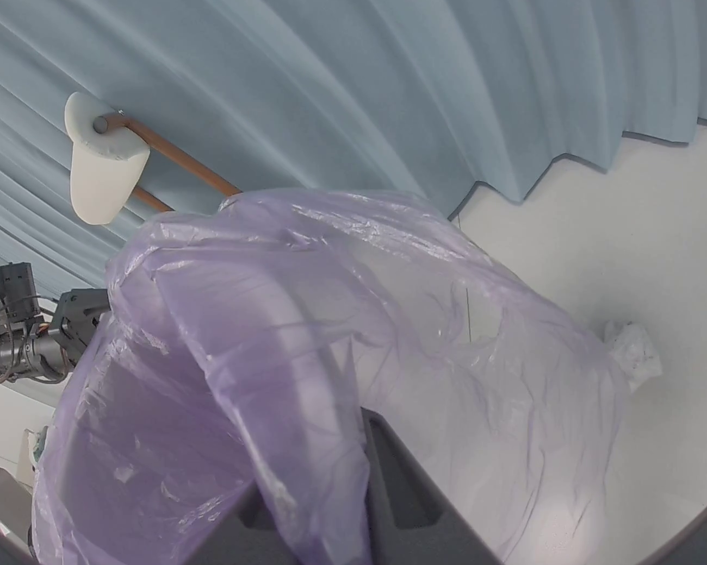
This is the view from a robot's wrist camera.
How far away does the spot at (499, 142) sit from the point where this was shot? 456 millimetres
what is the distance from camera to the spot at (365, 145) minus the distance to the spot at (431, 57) 161 millimetres
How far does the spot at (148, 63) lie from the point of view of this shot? 410 millimetres
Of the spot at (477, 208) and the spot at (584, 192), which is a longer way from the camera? the spot at (477, 208)
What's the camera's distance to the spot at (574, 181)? 516 millimetres
